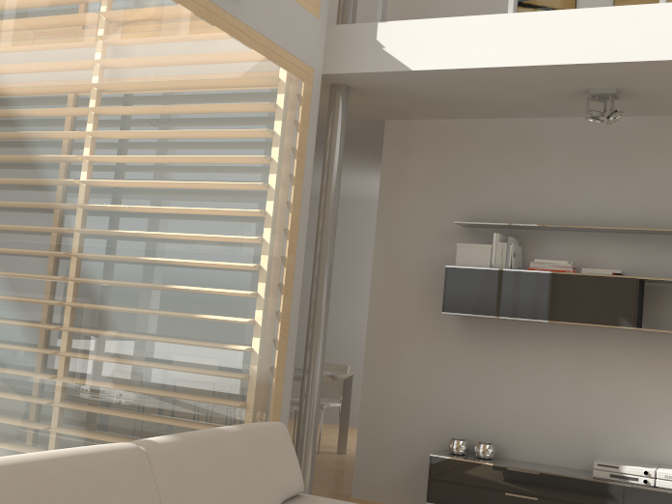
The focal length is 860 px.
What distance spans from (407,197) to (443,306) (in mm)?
914

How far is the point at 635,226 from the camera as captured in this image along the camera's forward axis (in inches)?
208

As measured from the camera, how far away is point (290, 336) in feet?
16.2

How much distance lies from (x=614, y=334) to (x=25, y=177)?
12.0ft

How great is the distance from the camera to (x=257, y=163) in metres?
4.53

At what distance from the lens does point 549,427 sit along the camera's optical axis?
5.38m

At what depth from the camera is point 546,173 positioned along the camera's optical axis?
557cm

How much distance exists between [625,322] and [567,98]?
4.52 feet

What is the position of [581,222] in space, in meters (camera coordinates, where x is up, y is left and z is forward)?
(0.19, -1.58, 5.43)

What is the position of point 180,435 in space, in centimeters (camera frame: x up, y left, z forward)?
(-59, 50, 276)

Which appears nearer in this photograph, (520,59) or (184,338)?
(184,338)

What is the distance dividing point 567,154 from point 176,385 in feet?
9.82

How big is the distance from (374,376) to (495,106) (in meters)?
2.01

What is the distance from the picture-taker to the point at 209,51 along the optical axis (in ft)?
13.4

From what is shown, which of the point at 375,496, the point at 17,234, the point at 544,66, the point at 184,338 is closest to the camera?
the point at 17,234

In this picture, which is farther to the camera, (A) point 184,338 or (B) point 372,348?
(B) point 372,348

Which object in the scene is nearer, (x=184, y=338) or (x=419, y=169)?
(x=184, y=338)

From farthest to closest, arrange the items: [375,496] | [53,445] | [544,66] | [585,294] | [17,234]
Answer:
[375,496], [585,294], [544,66], [53,445], [17,234]

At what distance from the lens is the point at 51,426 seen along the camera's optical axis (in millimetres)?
3314

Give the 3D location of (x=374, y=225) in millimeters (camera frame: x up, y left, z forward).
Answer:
(318, -460, 10258)

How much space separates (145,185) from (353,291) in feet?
21.9

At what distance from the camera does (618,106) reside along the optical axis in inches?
204

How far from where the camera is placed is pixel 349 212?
34.2 ft
